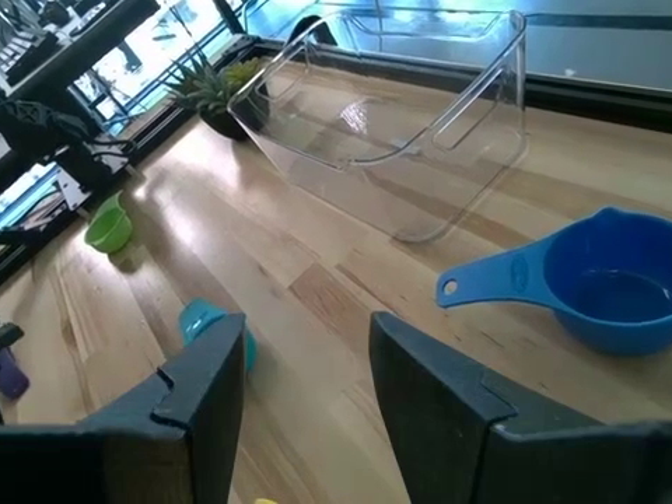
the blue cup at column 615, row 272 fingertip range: 26.8 cm.
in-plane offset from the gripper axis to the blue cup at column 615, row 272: Right by 20.5 cm, then down by 5.4 cm.
